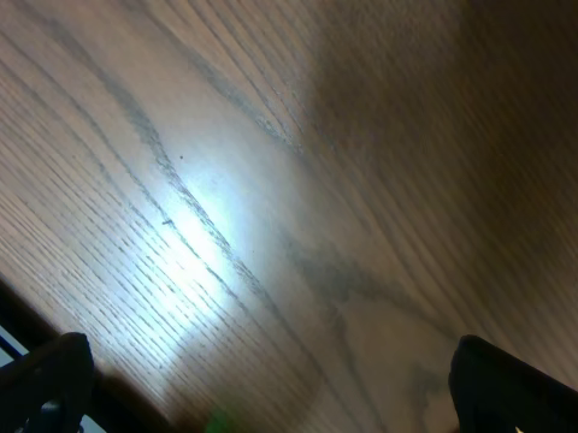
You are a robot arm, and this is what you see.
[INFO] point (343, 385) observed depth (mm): 254
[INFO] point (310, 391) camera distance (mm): 256
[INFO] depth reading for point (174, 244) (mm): 233
